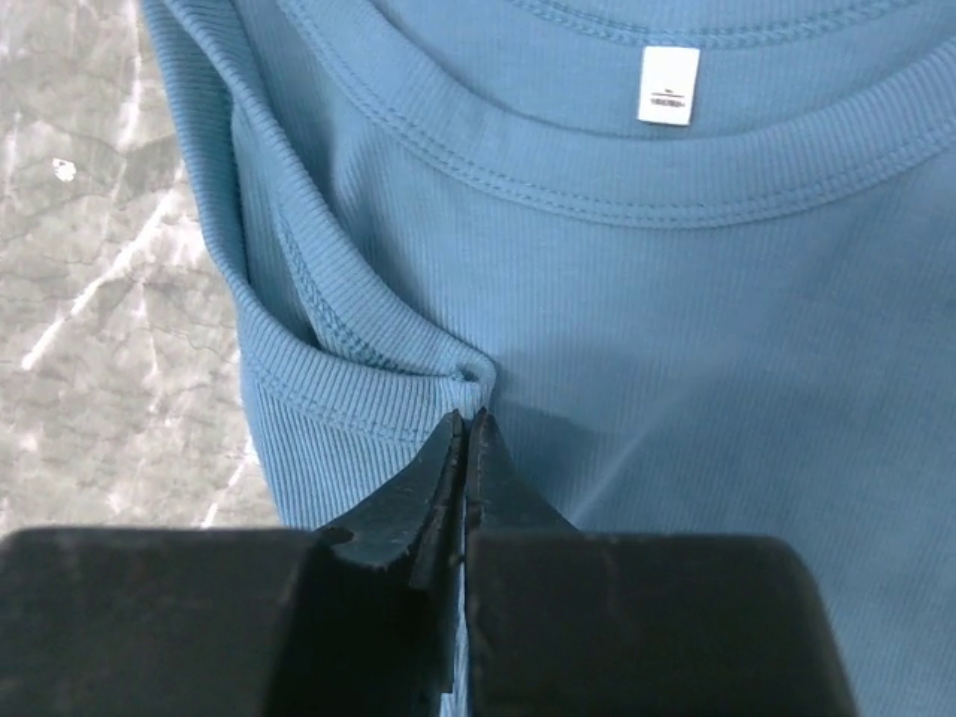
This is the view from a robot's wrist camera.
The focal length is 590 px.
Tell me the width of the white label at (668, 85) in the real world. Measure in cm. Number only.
1.2

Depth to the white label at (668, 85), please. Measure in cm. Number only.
13.2

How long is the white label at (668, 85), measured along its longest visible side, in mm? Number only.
17

